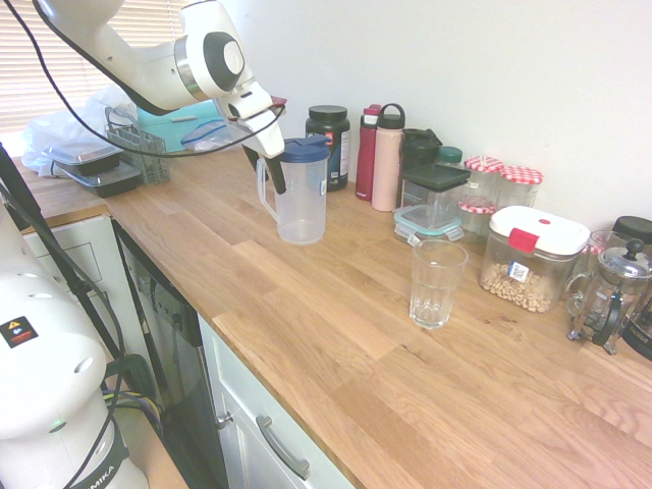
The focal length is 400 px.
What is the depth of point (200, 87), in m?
0.593
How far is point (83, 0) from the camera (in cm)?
39.3
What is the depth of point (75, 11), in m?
0.409
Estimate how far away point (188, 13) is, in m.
0.610
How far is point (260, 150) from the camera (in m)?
0.720
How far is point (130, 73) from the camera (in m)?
0.570
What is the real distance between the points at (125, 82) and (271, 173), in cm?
28.3
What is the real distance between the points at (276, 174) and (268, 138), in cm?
9.8
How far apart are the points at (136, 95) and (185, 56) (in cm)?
10.1
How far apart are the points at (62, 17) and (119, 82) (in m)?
0.148
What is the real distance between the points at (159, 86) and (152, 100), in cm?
2.9
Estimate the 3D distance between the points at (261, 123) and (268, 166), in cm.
9.8
